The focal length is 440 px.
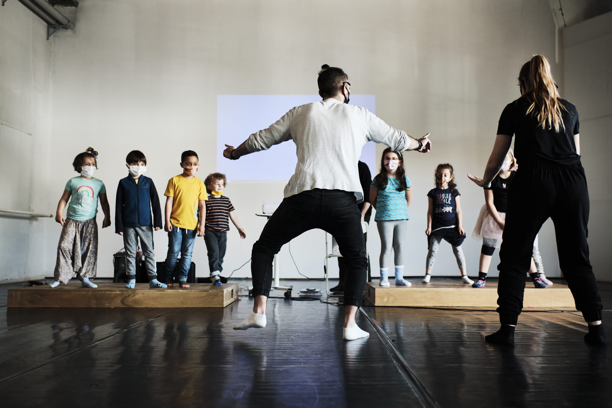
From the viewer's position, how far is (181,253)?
12.5 ft

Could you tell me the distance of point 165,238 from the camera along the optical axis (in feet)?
21.0

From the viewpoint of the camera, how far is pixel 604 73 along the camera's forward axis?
6.03m

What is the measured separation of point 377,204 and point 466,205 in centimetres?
318

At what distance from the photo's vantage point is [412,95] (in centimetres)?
664

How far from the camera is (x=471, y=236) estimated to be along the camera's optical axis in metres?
6.50

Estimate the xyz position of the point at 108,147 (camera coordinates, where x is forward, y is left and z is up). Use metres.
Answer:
(6.54, 2.90, 0.84)

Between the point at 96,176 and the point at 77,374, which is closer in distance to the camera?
the point at 77,374

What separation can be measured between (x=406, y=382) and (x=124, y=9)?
7.03m

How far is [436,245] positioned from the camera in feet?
13.8

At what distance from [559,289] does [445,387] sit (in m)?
2.39

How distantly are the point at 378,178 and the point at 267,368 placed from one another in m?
2.63

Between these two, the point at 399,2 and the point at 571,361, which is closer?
the point at 571,361

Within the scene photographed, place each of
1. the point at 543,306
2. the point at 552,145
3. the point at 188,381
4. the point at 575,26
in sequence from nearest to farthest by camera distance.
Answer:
1. the point at 188,381
2. the point at 552,145
3. the point at 543,306
4. the point at 575,26

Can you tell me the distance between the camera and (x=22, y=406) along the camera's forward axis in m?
1.17

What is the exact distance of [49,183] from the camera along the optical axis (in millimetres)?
6527

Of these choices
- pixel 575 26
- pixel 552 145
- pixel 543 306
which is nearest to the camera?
pixel 552 145

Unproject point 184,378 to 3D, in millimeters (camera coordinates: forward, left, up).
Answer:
(1416, 388, -556)

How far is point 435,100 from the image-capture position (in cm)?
663

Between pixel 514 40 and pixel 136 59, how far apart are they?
18.6ft

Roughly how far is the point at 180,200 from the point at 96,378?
8.16 ft

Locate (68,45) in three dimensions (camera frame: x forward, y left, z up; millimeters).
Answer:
(6676, 3577, 2389)
